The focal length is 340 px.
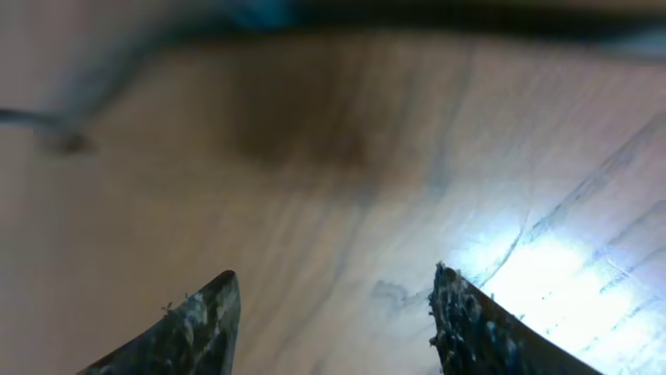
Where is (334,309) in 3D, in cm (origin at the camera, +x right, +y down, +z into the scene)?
(0.2, 5.7, 15.5)

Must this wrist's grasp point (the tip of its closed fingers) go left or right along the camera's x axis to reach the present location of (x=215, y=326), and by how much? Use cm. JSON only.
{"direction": "left", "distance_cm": 2.5}

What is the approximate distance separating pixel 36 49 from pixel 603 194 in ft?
0.81

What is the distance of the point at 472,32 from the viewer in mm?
119

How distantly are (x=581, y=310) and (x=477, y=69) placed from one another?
0.340 ft

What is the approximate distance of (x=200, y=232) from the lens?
161mm

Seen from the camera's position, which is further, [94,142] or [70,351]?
[70,351]

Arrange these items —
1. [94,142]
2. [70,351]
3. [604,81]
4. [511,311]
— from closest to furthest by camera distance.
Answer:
[604,81]
[511,311]
[94,142]
[70,351]

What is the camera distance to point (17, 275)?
0.19 metres

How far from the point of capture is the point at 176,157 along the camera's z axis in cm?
15.4

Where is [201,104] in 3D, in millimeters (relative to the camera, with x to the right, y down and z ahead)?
(-56, -35, 146)

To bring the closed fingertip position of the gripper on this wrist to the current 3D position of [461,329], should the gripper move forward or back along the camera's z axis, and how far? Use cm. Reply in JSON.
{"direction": "back", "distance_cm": 2.1}

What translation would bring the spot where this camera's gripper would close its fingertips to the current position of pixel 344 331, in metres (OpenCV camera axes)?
(0.007, 0.033, 0.062)

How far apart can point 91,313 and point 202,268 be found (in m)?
0.08

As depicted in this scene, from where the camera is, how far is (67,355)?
0.652 feet

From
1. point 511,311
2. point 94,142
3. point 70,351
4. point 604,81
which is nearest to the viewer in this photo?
point 604,81

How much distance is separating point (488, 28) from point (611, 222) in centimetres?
8.4

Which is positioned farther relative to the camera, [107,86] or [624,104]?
[107,86]

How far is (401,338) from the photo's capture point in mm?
152

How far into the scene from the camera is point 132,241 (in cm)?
17.0

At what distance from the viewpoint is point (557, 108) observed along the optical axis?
119 mm

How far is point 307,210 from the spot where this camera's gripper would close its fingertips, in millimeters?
58

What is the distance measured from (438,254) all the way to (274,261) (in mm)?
73

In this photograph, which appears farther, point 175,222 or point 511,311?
point 175,222

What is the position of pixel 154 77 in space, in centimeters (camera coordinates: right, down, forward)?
(-7.7, -4.8, 14.8)

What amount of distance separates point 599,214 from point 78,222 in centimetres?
23.7

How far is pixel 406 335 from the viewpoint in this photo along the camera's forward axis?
151mm
